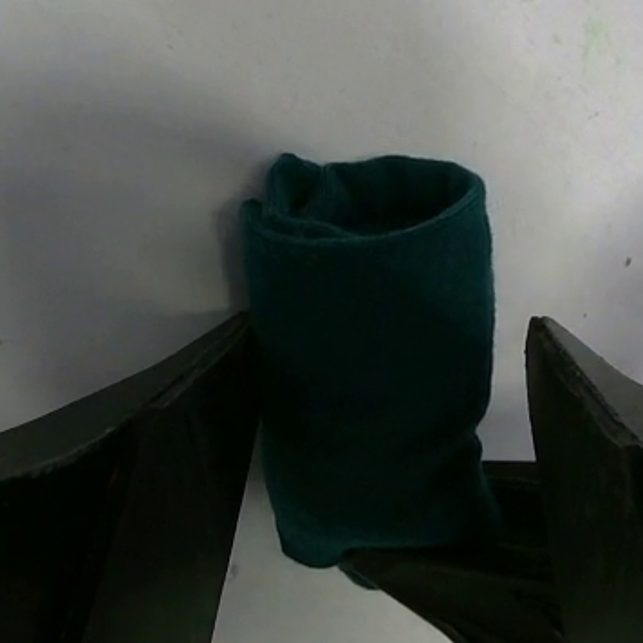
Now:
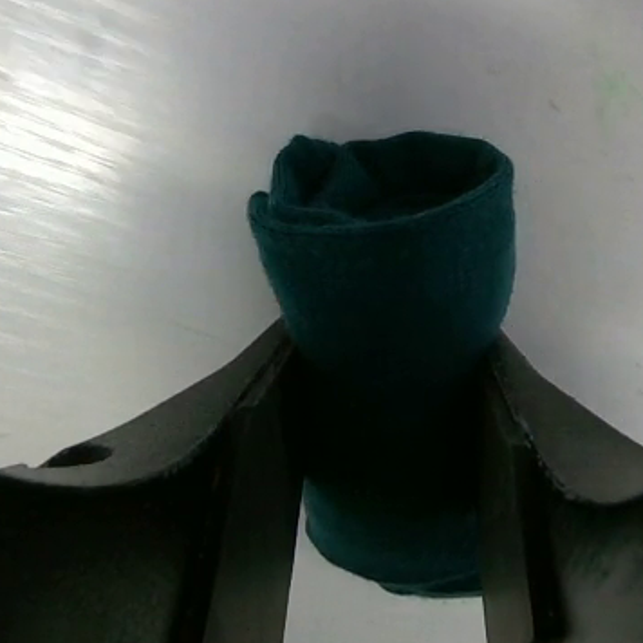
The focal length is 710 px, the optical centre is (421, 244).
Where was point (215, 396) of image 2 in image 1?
on the gripper
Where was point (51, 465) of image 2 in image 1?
on the gripper
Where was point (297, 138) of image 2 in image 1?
moved
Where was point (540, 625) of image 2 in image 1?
on the gripper
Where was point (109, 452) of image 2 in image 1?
on the gripper
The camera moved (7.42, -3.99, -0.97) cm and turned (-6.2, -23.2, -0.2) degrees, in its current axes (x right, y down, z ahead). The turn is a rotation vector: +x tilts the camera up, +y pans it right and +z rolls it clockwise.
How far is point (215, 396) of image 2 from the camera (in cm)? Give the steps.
In image 1: it moves with the camera, so can't triangulate
Depth ≈ 9.6 cm
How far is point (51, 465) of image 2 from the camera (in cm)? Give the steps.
In image 1: it moves with the camera, so can't triangulate
Depth ≈ 7.1 cm
